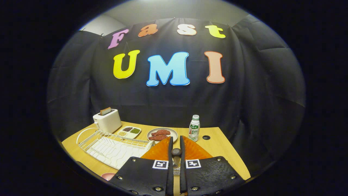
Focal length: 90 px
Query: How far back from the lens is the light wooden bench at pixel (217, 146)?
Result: 16.3 in
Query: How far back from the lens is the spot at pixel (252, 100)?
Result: 20.7 in
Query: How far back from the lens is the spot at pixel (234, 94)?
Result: 25.6 in
